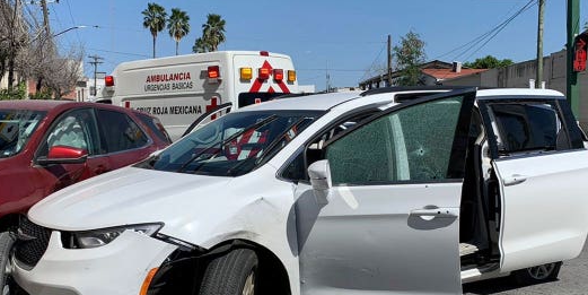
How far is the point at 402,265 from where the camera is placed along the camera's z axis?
352 centimetres

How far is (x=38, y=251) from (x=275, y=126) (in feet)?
5.75

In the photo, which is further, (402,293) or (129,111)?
(129,111)

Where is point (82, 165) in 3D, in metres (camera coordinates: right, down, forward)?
(-1.87, 0.16, 5.22)

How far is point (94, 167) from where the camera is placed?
540cm

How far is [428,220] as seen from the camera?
3512 millimetres

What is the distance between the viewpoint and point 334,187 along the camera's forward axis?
3681 mm

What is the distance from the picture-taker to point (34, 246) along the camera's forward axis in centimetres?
358

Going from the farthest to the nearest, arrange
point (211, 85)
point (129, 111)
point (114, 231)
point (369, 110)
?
point (211, 85), point (129, 111), point (369, 110), point (114, 231)

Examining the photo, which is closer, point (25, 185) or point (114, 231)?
point (114, 231)

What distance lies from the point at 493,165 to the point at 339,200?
1614 mm

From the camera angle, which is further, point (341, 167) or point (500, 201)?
point (500, 201)

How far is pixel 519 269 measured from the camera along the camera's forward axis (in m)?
4.86

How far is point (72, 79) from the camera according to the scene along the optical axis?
45043 mm

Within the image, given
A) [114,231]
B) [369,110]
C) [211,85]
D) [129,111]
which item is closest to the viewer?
[114,231]

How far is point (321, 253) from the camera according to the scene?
11.8 ft

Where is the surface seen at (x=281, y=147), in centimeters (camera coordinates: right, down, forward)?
(-8, 0, 386)

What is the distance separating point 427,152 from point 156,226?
176cm

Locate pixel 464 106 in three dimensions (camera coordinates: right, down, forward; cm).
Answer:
(109, -26, 377)

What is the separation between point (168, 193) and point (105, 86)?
8.69m

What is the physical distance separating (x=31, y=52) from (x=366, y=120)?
1953 centimetres

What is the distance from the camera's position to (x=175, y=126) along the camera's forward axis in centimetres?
1058

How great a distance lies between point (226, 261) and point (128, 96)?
8450 mm
